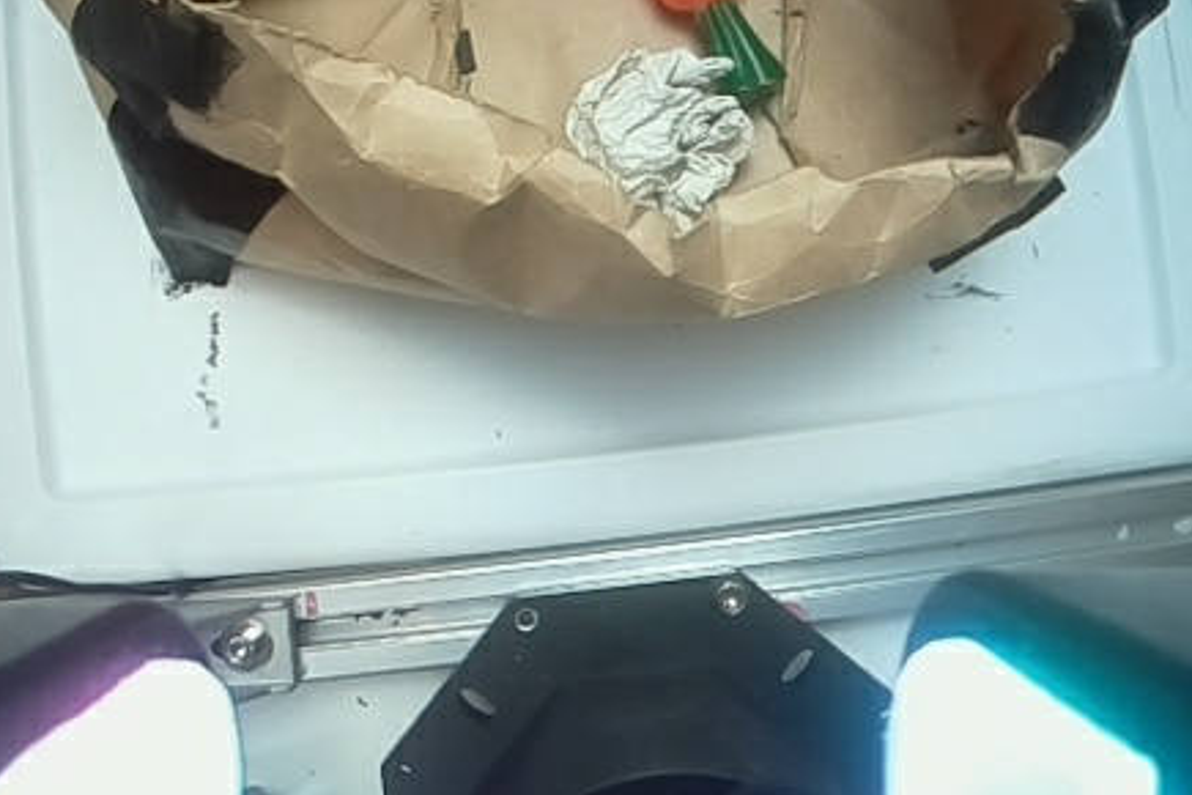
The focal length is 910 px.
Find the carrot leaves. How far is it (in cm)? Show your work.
Location: (741, 56)
Edges: (703, 11), (769, 102)
Apparent size = √((769 - 703)² + (102 - 11)²) = 112 px
Real size ≈ 3.4 cm
Distance from the camera = focal length · real size / apparent size = 910 · 3.4 / 112 = 27.6 cm
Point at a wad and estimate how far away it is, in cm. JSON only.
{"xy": [664, 124], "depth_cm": 25.5}
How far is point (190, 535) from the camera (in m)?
0.277
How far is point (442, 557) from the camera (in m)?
0.279
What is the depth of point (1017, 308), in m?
0.277
